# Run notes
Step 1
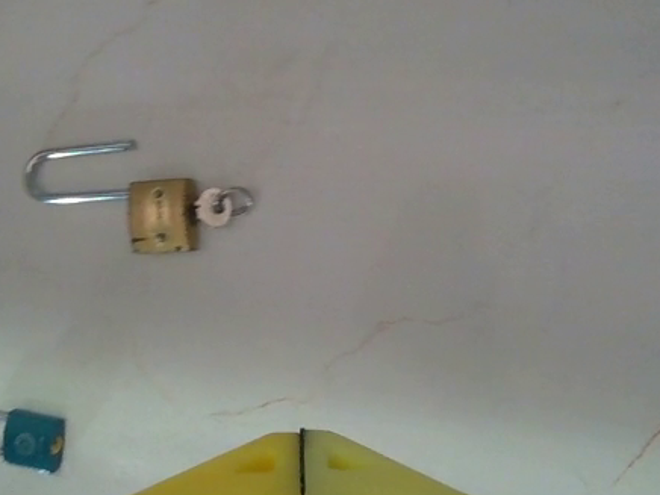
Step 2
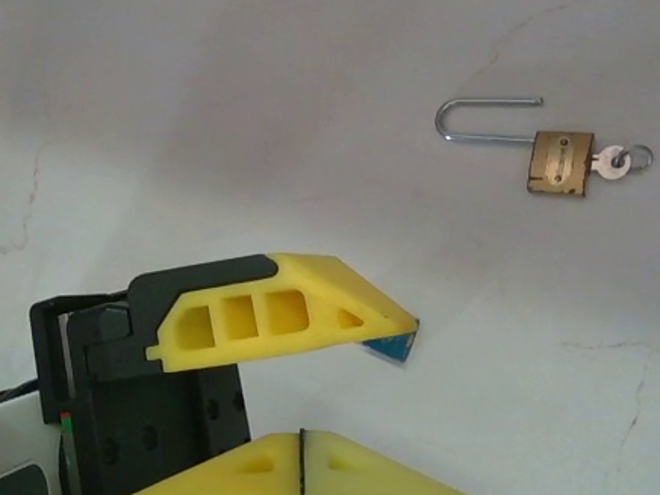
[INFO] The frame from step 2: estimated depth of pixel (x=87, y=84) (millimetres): 465
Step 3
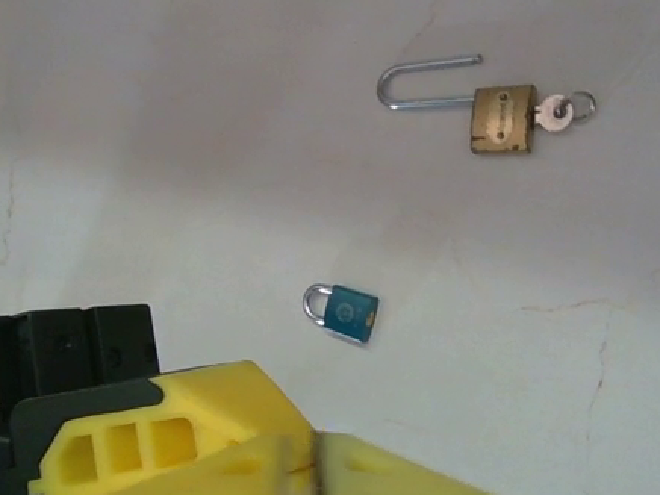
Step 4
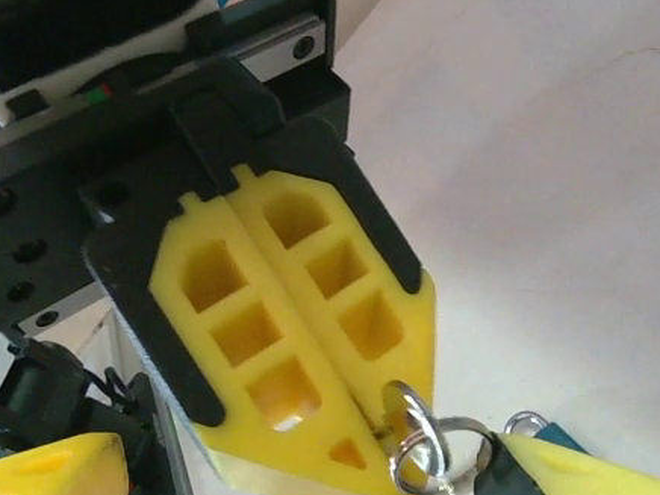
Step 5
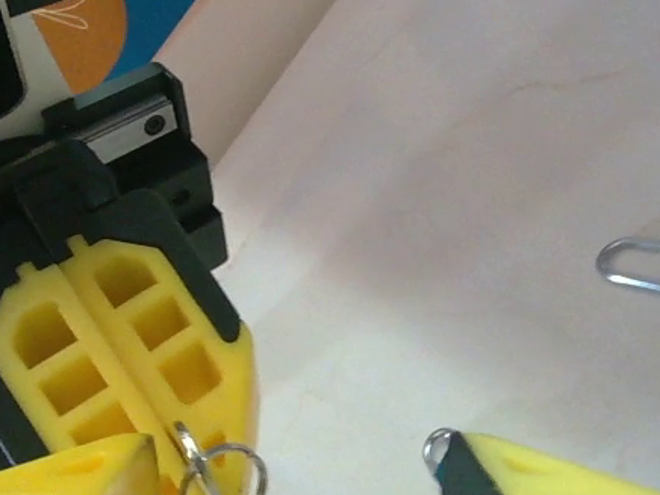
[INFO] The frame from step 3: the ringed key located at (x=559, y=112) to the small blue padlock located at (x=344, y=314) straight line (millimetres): 139
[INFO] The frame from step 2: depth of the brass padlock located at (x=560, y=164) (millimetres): 284
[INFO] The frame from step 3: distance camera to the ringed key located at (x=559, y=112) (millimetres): 265
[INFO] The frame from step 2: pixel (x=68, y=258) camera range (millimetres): 459
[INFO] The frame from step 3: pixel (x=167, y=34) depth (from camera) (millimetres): 399
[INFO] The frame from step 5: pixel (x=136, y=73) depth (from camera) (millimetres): 151
